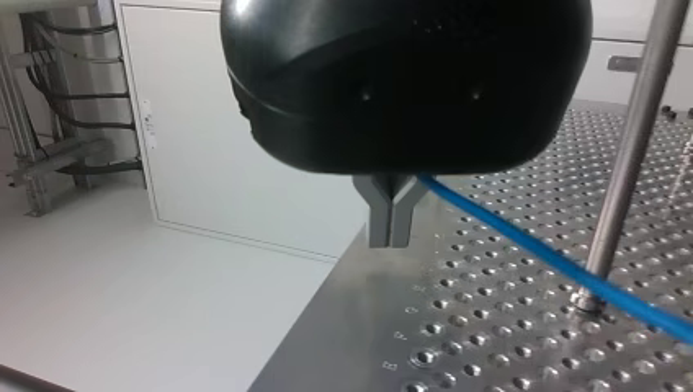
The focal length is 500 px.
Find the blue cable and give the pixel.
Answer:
(522, 239)

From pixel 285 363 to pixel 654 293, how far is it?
0.199 meters

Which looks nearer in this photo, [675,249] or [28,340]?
[675,249]

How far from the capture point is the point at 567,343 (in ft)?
0.746

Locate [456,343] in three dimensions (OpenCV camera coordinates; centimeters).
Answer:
(4.7, 6.0, 22.5)

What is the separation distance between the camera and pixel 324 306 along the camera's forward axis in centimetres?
24.6

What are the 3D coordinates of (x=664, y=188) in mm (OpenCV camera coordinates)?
(248, -18, 397)

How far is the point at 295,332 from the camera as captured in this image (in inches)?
8.99

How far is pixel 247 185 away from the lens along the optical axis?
1477 mm

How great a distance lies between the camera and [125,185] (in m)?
1.926

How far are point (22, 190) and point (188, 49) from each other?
1022 millimetres

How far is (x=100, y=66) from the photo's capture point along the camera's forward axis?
5.615 ft

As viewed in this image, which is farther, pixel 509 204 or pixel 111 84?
pixel 111 84

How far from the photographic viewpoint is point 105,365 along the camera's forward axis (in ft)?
3.656

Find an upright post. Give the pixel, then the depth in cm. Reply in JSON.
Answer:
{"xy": [633, 139], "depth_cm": 21.2}

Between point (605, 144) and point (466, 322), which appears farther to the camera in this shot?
point (605, 144)

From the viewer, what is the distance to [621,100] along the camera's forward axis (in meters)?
1.041

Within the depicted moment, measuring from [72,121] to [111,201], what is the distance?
0.307 meters

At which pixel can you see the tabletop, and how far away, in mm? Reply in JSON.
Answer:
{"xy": [491, 343], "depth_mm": 226}

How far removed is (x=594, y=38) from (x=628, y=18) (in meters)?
0.073
